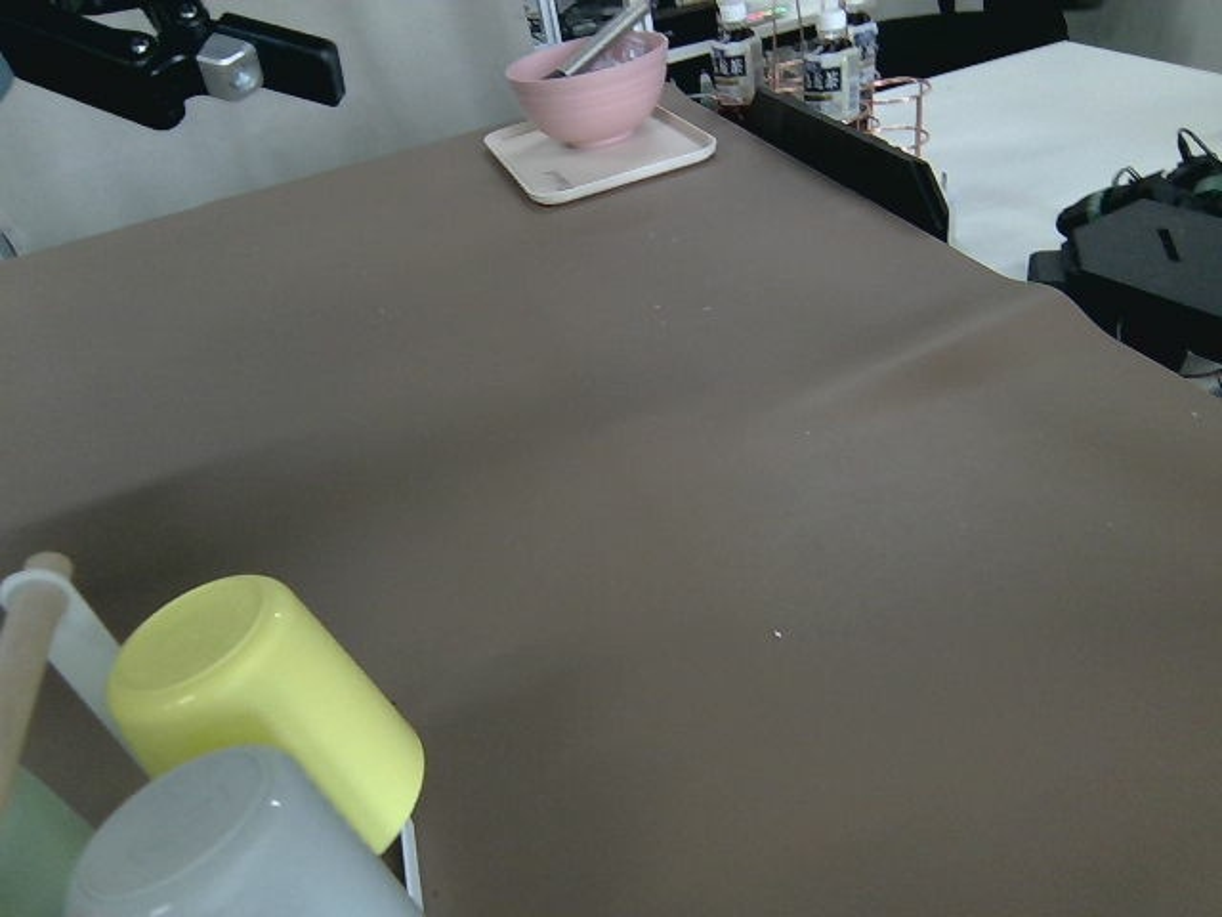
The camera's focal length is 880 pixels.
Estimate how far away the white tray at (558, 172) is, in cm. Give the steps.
Real span ≈ 25.5 cm
Edges: (504, 167), (715, 144)
Span in the image = √((715 − 504)² + (167 − 144)²) = 212 px
Depth = focal length × real span ÷ span in the image = 880 × 25.5 ÷ 212 = 105.8 cm
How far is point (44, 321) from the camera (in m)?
0.950
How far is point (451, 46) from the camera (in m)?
1.723
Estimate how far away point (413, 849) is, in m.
0.365
